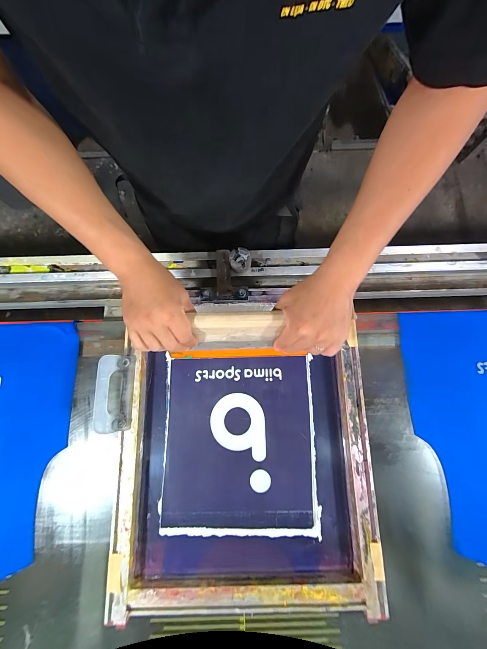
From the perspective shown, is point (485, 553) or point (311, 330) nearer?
point (311, 330)

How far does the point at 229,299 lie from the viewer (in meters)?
0.465

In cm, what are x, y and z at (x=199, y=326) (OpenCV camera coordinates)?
(-6.2, 0.3, 37.8)

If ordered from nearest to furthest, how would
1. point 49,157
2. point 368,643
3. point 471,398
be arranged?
1. point 49,157
2. point 368,643
3. point 471,398

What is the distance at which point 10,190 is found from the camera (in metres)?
1.540

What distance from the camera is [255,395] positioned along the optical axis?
459mm

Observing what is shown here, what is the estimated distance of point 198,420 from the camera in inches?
17.72

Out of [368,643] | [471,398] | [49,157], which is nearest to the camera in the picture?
[49,157]

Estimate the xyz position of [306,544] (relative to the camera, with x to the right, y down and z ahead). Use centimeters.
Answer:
(9.8, 34.2, 41.2)

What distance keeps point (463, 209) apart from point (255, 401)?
69.08 inches

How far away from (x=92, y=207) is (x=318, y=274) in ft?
0.941

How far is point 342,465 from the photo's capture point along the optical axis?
0.440 m

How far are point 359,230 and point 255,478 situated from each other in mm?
400

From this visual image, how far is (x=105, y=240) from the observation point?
323 millimetres

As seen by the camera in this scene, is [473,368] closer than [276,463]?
No

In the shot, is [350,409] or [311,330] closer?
[311,330]

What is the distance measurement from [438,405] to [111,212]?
27.72 inches

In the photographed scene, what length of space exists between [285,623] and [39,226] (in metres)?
2.162

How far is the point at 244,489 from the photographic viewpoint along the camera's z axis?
427 mm

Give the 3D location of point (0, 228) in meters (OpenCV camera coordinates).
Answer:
(-1.435, -0.565, 1.563)

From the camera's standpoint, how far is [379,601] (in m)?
0.378

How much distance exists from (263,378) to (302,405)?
3.16 inches

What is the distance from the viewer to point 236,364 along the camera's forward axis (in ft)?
1.547
